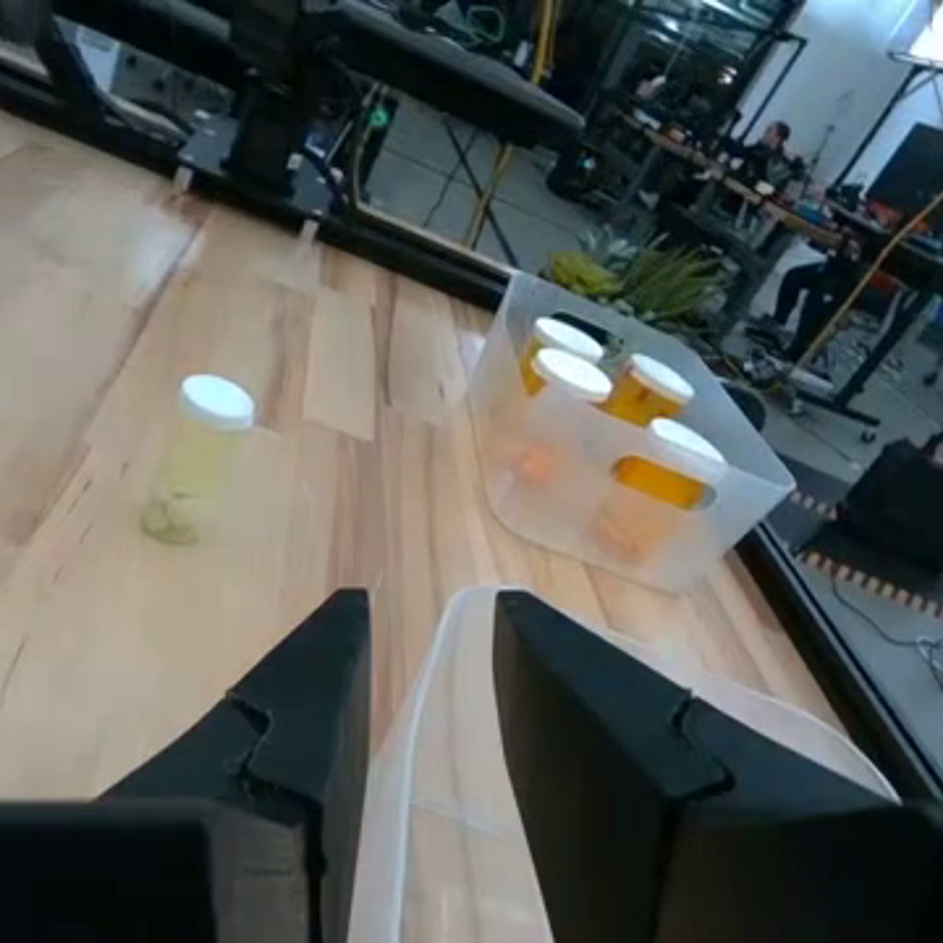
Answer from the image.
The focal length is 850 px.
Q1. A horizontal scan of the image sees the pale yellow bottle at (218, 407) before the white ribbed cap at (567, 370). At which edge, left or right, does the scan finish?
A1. Right

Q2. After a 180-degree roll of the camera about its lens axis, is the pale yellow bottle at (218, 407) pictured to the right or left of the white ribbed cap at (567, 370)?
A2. Right

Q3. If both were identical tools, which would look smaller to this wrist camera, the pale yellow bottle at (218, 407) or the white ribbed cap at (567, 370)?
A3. The white ribbed cap

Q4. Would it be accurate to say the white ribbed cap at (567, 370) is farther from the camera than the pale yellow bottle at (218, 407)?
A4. Yes

